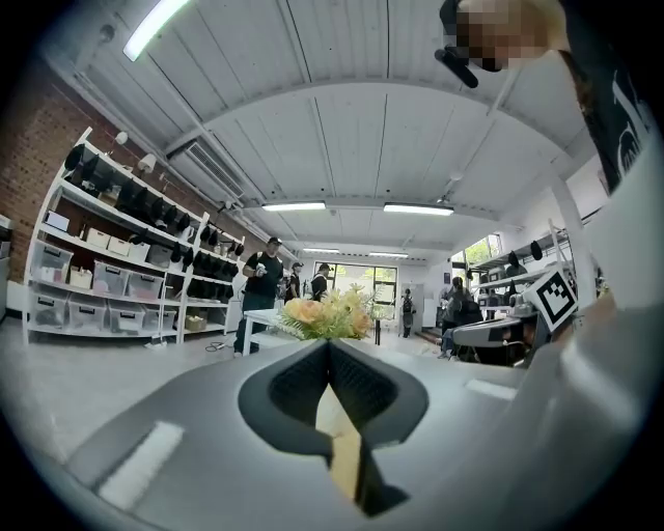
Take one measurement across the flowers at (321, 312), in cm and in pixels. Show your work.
Real span ≈ 15.0 cm
Endpoints: (282, 312), (370, 312)
Span in the image = 370 - 282 = 88 px
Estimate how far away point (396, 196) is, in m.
2.739
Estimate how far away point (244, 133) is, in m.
1.654
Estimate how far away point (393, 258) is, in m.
5.533
